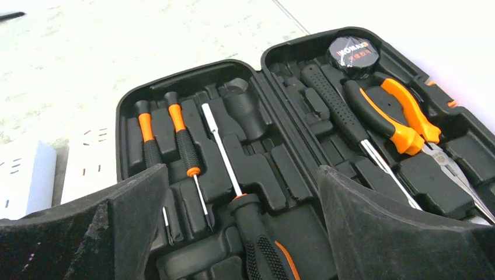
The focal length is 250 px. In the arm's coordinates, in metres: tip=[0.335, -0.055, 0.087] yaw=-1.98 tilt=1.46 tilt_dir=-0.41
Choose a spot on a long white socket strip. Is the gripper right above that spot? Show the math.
Long white socket strip: pixel (91, 167)
Going straight down, the gripper lands at: (248, 198)
Offset right in the image ≈ -0.132 m
Offset up in the image ≈ 0.030 m
Image right, in the arm's axes = (cos(yaw), sin(yaw)) = (cos(-1.98), sin(-1.98)) = (-0.398, -0.917)
Image up, in the arm's axes = (-sin(yaw), cos(yaw)) = (0.917, -0.398)
Move = offset right · image right + offset up · image up = -0.132 · (-0.398, -0.917) + 0.030 · (0.917, -0.398) = (0.080, 0.109) m
Goal = tip + move = (0.335, -0.055) + (0.080, 0.109) = (0.415, 0.054) m
Length of the move = √(0.080² + 0.109²) = 0.135 m
Lined up (within 0.02 m)? 0.135 ≥ 0.02, so no
